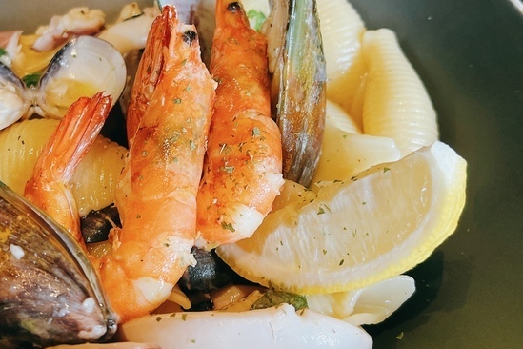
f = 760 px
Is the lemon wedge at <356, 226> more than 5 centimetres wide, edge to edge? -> No.
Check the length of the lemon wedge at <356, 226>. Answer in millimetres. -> It comes to about 65 millimetres.
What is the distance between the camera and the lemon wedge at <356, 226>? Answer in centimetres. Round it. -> About 20 centimetres.
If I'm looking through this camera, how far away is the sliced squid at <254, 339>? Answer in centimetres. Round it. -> Approximately 19 centimetres.
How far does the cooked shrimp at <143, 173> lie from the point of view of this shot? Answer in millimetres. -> Close to 212 millimetres.
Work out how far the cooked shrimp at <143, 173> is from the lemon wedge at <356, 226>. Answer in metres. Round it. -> Estimated: 0.06 metres.
